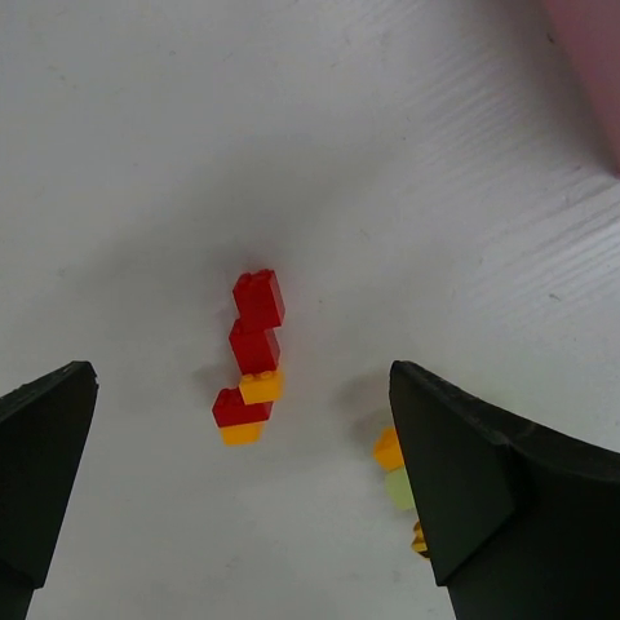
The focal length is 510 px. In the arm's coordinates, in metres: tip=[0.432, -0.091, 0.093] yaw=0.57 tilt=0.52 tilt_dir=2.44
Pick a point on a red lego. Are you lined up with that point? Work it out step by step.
Red lego: at (258, 300)
Going straight down, the gripper lands at: (268, 299)
Error right in the picture ≈ -0.004 m
Error up in the picture ≈ -0.001 m
Picture right, in the arm's axes = (cos(yaw), sin(yaw)) = (cos(0.57), sin(0.57)) = (0.842, 0.540)
Picture up, in the arm's axes = (-sin(yaw), cos(yaw)) = (-0.540, 0.842)
Move = error right × picture right + error up × picture up = -0.004 × (0.842, 0.540) + (-0.001) × (-0.540, 0.842) = (-0.003, -0.003) m
Target = tip + move = (0.432, -0.091) + (-0.003, -0.003) = (0.429, -0.094) m
Length of the move = √((-0.003)² + (-0.003)²) = 0.004 m
Lined up (within 0.02 m)? 0.004 < 0.02, so yes
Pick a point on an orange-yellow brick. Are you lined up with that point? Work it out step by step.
Orange-yellow brick: at (388, 455)
Going straight down, the gripper lands at: (268, 299)
Error right in the picture ≈ 0.052 m
Error up in the picture ≈ -0.063 m
Picture right, in the arm's axes = (cos(yaw), sin(yaw)) = (cos(0.57), sin(0.57)) = (0.842, 0.540)
Picture up, in the arm's axes = (-sin(yaw), cos(yaw)) = (-0.540, 0.842)
Move = error right × picture right + error up × picture up = 0.052 × (0.842, 0.540) + (-0.063) × (-0.540, 0.842) = (0.078, -0.025) m
Target = tip + move = (0.432, -0.091) + (0.078, -0.025) = (0.510, -0.116) m
Length of the move = √(0.078² + (-0.025)²) = 0.082 m
Lined up (within 0.02 m)? 0.082 ≥ 0.02, so no
